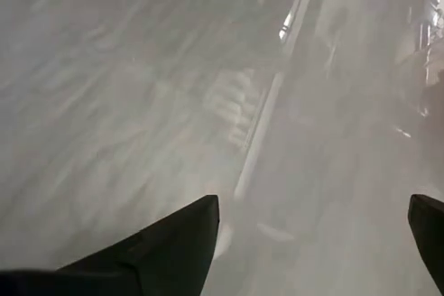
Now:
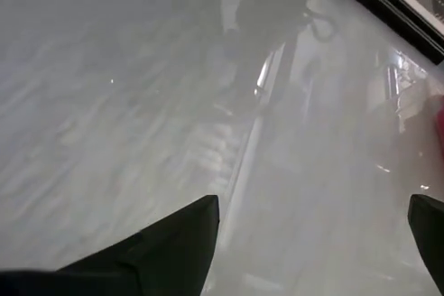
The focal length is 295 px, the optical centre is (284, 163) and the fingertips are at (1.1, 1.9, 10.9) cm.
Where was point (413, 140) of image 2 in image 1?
out of view
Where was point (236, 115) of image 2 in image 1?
[256, 71]
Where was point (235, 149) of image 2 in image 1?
[254, 102]
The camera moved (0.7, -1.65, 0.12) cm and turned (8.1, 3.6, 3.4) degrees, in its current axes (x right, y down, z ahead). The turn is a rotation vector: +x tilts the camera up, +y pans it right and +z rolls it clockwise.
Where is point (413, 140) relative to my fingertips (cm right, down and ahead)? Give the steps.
In image 1: out of view, so can't triangulate
Estimated depth ≈ 31.3 cm
Right of the camera = (x - centre x) · depth / focal length = (413 - 284) · 31.3 / 295 = 13.7 cm
Down from the camera = (y - centre y) · depth / focal length = (140 - 163) · 31.3 / 295 = -2.4 cm
From the fingertips = (right, down, depth) - fingertips = (13.7, -2.4, 31.3) - (1.1, 1.9, 10.9) = (12.6, -4.3, 20.4) cm
Between the fingers? no
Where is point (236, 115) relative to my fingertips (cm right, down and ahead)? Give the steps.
In image 1: (256, 71)
Lens distortion: small
Without the rotation = (256, 71) rotated by (-8.1, -3.6, -3.4) degrees = (234, 117)
Shift in x = 234 - 236 = -2 px, too small to triangulate
Estimated depth ≈ 20.1 cm
Right of the camera = (x - centre x) · depth / focal length = (236 - 284) · 20.1 / 295 = -3.3 cm
Down from the camera = (y - centre y) · depth / focal length = (115 - 163) · 20.1 / 295 = -3.3 cm
From the fingertips = (right, down, depth) - fingertips = (-3.3, -3.3, 20.1) - (1.1, 1.9, 10.9) = (-4.4, -5.2, 9.2) cm
Between the fingers? no
